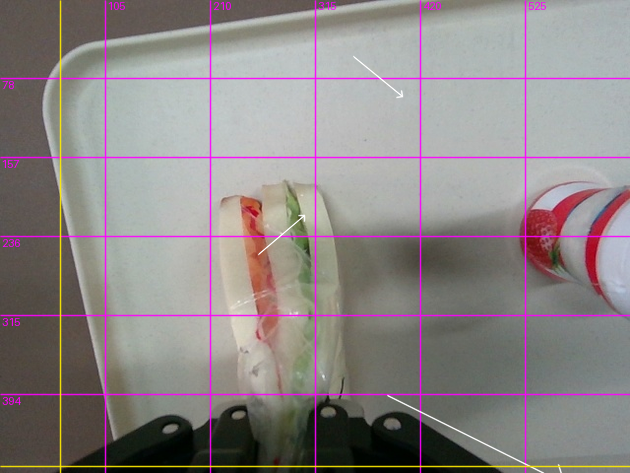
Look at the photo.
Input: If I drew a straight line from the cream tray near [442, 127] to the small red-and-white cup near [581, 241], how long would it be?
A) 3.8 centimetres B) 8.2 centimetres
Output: B)
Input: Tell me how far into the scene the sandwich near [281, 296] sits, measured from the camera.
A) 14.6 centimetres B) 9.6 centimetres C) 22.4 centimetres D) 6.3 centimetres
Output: A)
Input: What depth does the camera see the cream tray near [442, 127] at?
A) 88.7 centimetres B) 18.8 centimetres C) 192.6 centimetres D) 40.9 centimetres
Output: B)
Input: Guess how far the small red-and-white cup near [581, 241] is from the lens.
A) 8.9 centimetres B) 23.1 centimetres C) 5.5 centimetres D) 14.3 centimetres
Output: D)
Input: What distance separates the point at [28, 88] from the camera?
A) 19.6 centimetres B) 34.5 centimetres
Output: A)
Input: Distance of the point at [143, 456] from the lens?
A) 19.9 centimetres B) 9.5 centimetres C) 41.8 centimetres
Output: B)
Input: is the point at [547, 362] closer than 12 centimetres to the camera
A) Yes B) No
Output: B)
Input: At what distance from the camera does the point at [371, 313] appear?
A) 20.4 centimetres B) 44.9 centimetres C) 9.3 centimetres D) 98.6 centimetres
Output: A)
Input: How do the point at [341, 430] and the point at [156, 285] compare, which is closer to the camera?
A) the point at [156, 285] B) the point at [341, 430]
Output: B)
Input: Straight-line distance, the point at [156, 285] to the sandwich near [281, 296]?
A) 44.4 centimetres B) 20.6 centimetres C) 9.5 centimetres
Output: C)
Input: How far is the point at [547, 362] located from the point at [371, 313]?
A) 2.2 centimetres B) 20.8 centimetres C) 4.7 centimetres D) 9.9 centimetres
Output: D)
